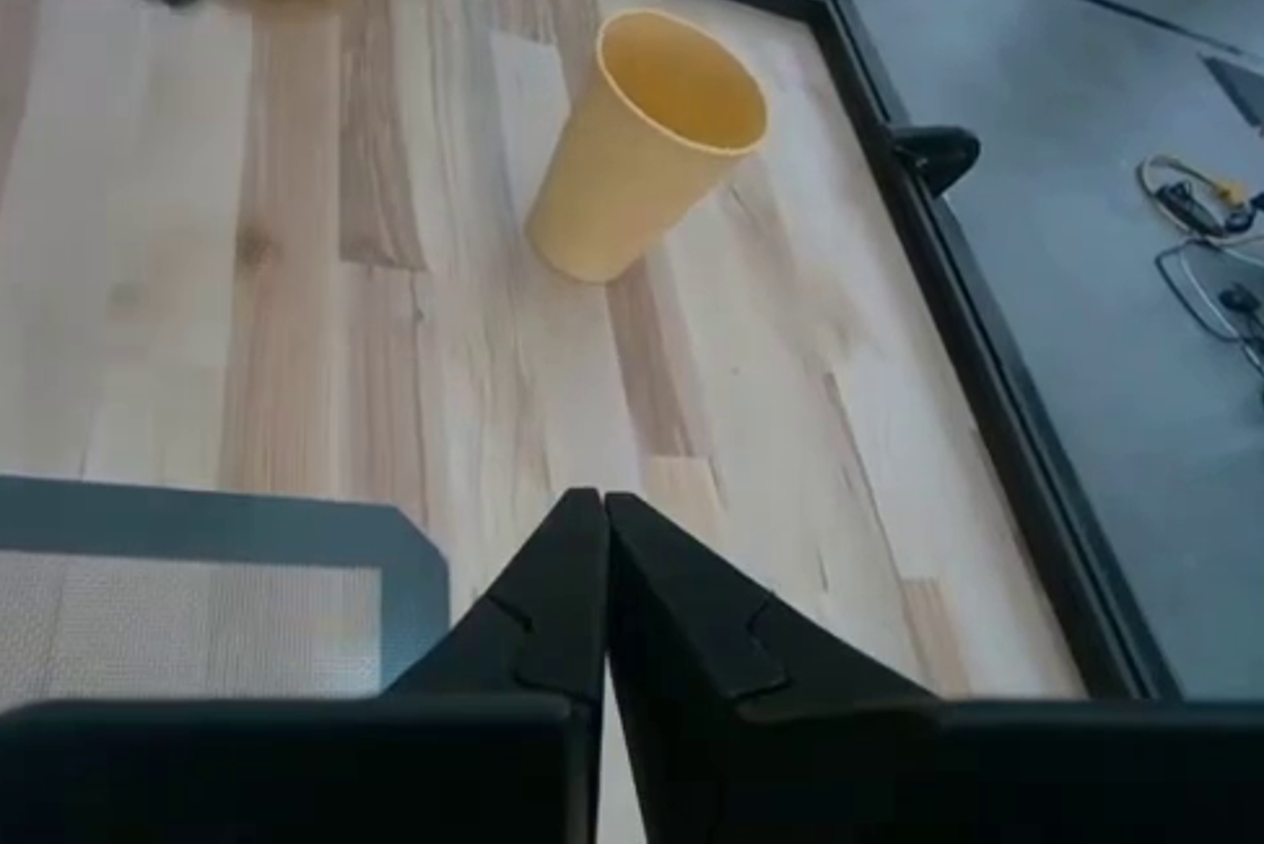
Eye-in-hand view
gripper opening for the cup seen at (634, 131) (centimetres): 6.7
